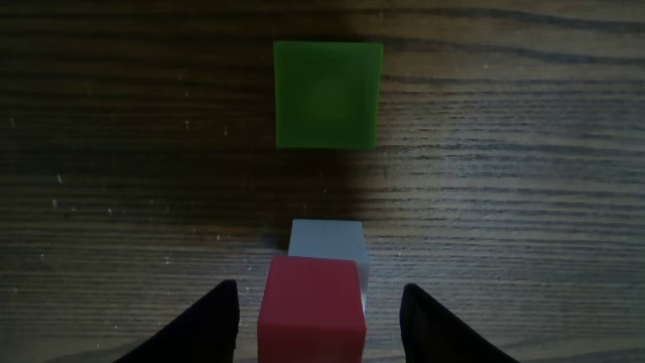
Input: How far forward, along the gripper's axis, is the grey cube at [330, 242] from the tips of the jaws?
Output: It's 1.9 centimeters.
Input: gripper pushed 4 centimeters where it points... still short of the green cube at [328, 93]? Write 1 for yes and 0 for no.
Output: 0
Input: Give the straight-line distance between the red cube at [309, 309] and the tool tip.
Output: 1.8 centimeters from the fingertips.
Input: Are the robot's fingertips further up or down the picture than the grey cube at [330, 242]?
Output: In the picture, the robot's fingertips appear further down.
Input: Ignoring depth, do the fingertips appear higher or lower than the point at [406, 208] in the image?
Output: In the image, the fingertips appear lower than the point at [406, 208].
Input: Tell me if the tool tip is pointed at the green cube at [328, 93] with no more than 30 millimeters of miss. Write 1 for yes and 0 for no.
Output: 0
